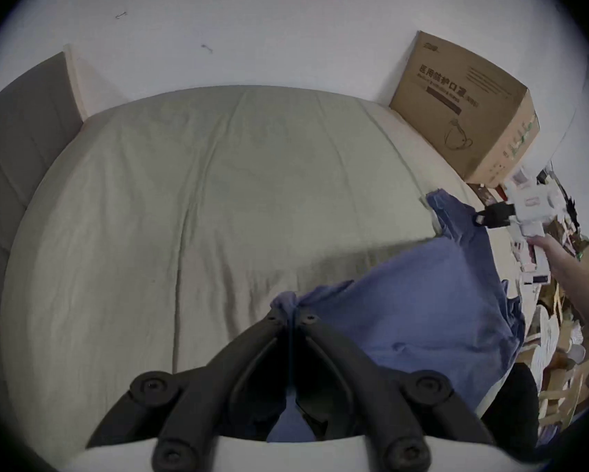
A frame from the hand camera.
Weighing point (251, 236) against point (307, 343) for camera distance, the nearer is point (307, 343).
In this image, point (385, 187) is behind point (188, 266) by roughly 16.2 cm.
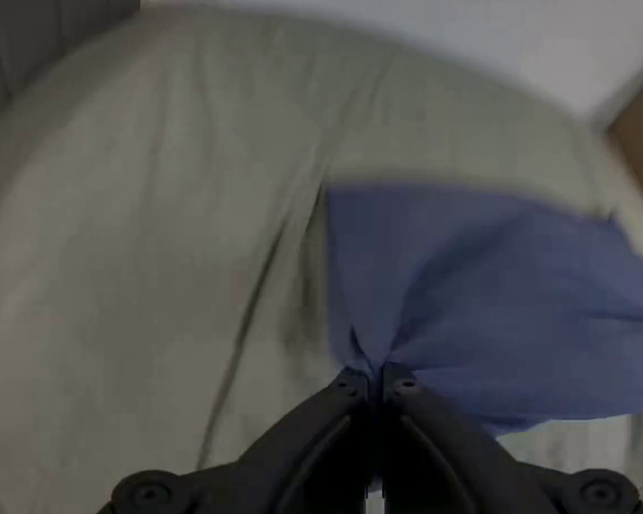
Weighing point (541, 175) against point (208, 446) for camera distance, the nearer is point (208, 446).
